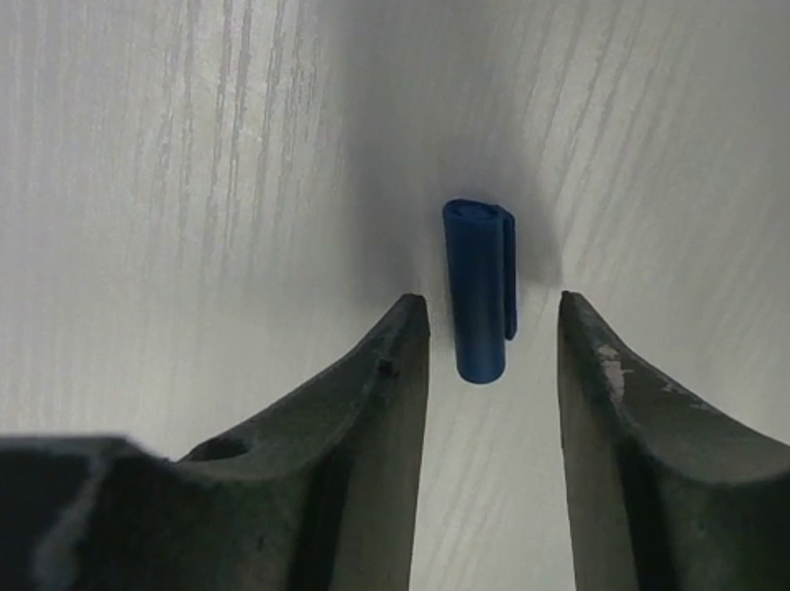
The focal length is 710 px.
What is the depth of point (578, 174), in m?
0.142
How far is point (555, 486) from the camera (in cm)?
18.3
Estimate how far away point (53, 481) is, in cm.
3.4
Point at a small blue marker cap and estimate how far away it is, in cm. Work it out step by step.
Pixel: (477, 222)
Endpoints: (450, 293), (515, 287)
Size in pixels = √((515 − 450)² + (293 − 287)²) = 65 px
Physical size ≈ 1.4 cm
Distance from the camera = focal length × physical size / size in pixels = 710 × 1.4 / 65 = 15.3 cm
